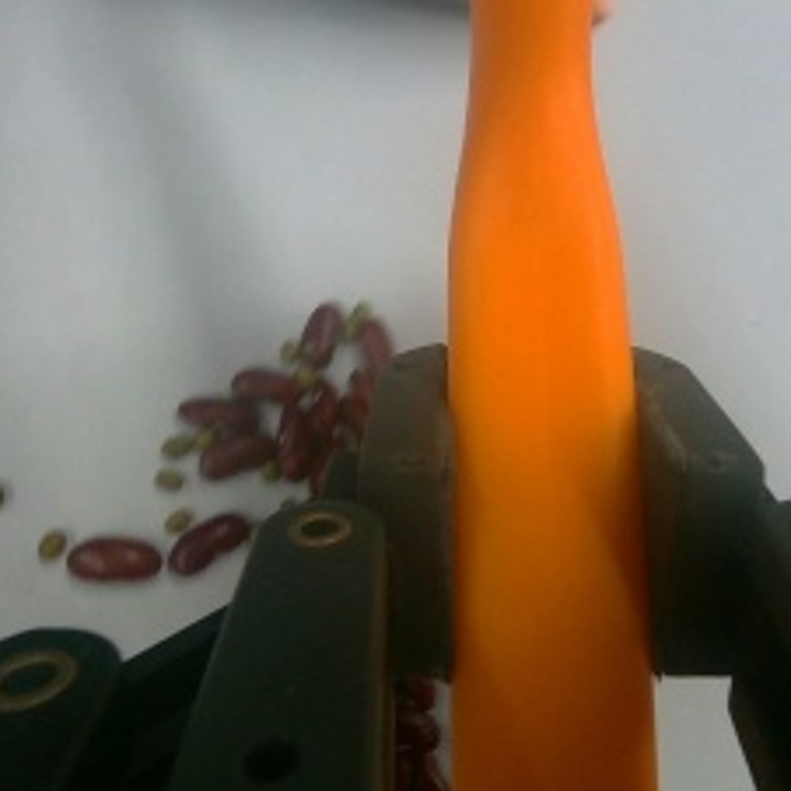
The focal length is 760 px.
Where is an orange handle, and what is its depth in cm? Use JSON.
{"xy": [551, 705], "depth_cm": 7.7}
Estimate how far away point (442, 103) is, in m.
0.212
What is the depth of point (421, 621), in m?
0.078
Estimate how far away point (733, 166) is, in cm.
24.4
